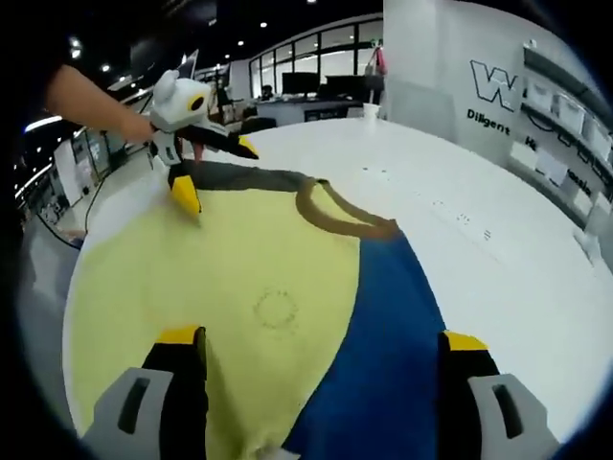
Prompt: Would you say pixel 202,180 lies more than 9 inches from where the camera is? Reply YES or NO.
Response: YES.

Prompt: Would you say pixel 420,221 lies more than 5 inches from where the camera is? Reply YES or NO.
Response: YES.

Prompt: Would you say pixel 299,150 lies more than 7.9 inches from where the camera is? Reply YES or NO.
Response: YES.

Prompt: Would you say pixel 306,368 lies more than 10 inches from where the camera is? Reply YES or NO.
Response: NO.

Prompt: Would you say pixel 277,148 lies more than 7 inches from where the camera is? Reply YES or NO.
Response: YES.

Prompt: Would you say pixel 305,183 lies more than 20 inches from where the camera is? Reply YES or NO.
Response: NO.

